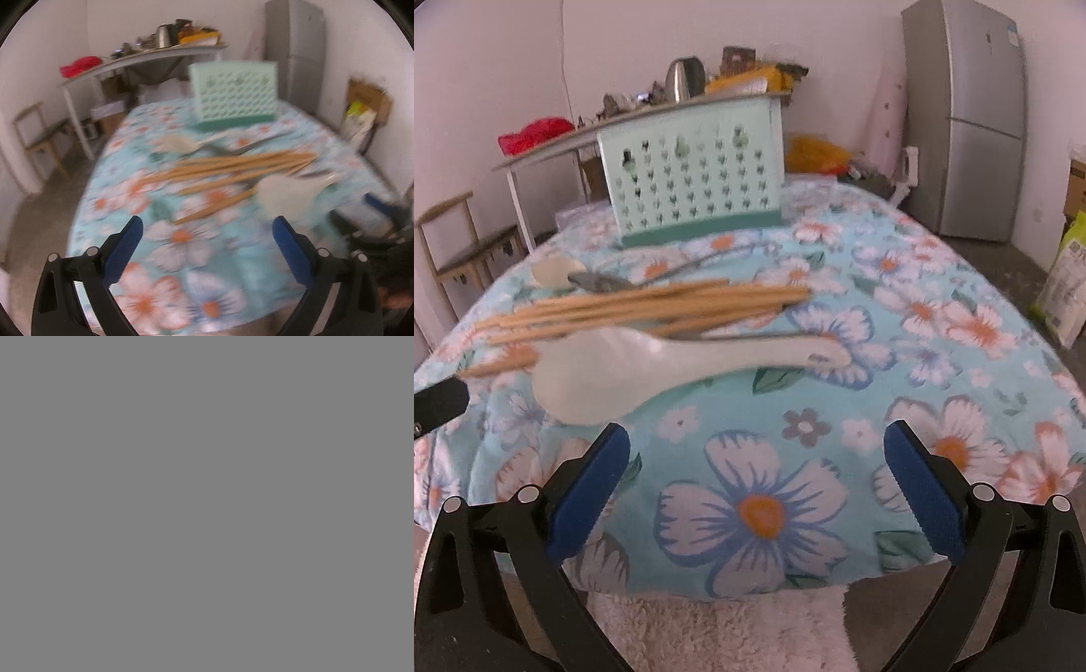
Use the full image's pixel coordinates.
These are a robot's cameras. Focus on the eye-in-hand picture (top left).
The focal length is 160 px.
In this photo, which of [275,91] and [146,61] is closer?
[275,91]

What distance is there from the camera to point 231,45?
1.686 m

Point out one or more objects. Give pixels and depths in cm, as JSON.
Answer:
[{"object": "rice spoon", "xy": [285, 194], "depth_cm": 18.0}, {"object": "chopsticks", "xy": [231, 168], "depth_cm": 21.9}]

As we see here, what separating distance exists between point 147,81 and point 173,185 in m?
1.904

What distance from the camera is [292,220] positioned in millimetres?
152

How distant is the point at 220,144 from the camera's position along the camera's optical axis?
0.277 metres

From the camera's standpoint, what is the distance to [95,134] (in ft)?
4.615

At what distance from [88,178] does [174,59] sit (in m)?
1.523

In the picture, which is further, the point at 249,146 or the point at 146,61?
the point at 146,61

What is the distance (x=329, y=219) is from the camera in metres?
0.127

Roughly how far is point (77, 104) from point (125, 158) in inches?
78.14

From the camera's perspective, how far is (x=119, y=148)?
0.887ft

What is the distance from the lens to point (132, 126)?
361mm

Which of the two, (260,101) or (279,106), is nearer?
(260,101)

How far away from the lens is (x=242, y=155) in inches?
9.80

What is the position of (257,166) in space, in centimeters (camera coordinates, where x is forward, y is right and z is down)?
(22.2, 7.2, -0.2)

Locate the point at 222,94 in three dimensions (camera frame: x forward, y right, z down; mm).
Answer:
(295, 31, -146)

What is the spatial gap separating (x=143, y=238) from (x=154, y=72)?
1998 millimetres
